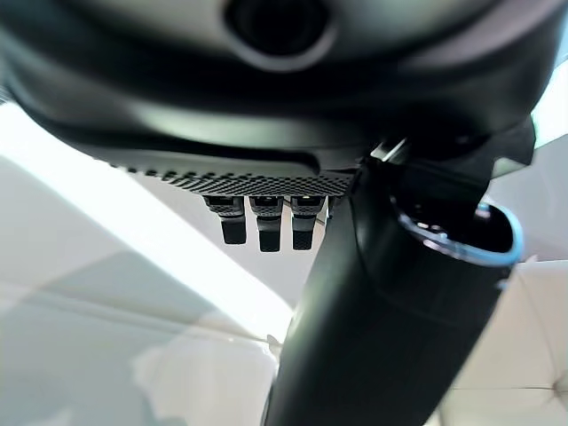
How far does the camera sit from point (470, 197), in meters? 0.067 meters.
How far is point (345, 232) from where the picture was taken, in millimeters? 77 millimeters.
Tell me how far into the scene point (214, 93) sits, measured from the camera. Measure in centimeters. 5.4 centimeters.
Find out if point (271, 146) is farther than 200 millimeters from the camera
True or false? False.
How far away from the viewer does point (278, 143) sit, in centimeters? 6.5 centimeters.
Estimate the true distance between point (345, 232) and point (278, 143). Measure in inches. 1.2 inches.
